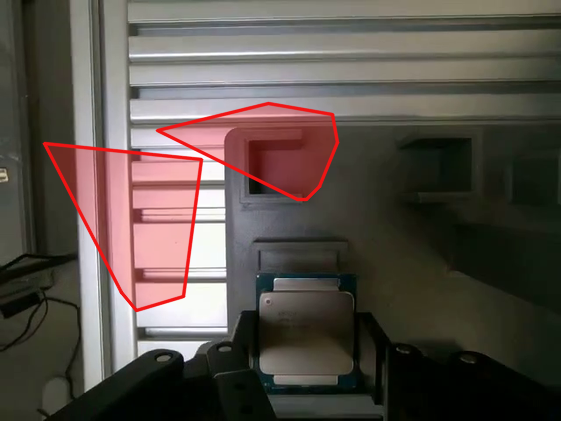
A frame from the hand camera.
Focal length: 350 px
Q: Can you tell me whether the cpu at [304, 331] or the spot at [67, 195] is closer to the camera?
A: the cpu at [304, 331]
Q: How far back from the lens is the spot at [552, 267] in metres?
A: 0.130 metres
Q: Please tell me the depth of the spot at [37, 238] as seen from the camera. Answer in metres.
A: 1.013 metres
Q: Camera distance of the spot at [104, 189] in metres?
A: 0.230 metres
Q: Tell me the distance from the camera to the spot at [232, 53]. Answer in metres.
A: 0.218 metres
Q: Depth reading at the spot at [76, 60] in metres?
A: 0.218 metres
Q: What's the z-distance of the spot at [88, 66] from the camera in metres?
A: 0.219 metres
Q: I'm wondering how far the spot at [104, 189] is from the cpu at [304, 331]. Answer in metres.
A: 0.170 metres
